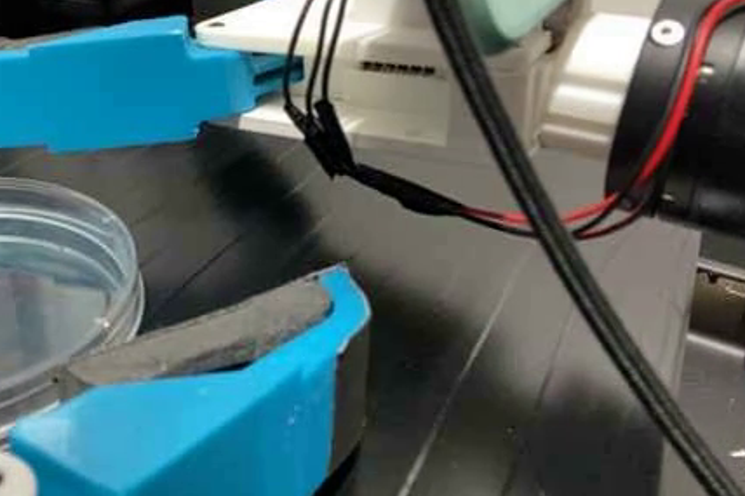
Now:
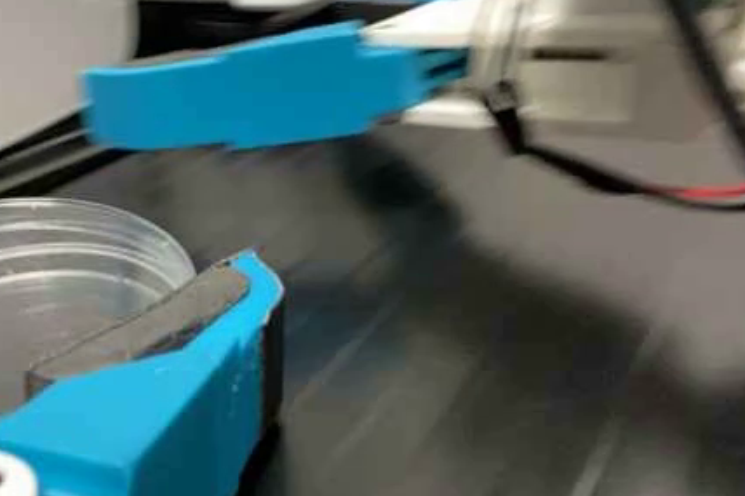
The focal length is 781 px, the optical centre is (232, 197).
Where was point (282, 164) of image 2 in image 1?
[127, 156]
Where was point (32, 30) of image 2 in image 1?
out of view
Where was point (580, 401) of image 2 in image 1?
[402, 421]
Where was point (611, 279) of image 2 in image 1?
[447, 282]
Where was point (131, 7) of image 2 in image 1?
out of view
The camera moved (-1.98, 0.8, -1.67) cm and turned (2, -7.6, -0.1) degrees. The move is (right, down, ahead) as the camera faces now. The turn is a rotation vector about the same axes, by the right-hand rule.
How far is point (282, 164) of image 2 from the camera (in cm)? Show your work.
In image 1: (127, 156)
Lens distortion: small
Without the rotation = (127, 156) rotated by (-2, 7.6, 0.1) degrees = (231, 183)
Shift in x = 231 - 282 = -51 px
Pixels from centre = 231 - 232 = -1 px
Depth = (focal length * move right - pixels from centre * move ahead) / shift = (781 * (-1.98) - (-1) * (-1.67)) / (-51) = (-1546.38 - 1.67) / (-51) = -1548.05 / (-51) = 30.4 cm
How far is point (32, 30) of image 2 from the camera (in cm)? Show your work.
In image 1: out of view, so can't triangulate
Depth by eye ≈ 31.9 cm
